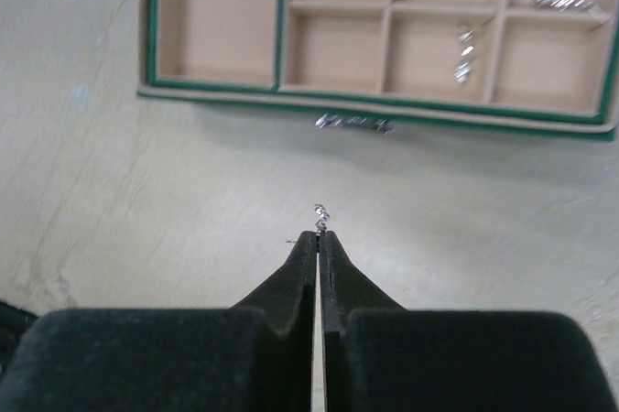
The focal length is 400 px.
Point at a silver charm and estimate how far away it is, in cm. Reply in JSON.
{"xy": [464, 66], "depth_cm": 19.0}
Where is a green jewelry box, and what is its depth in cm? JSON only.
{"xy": [305, 41], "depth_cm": 20.0}
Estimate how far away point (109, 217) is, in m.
0.29
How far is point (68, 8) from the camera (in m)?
0.26
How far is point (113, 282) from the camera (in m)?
0.30
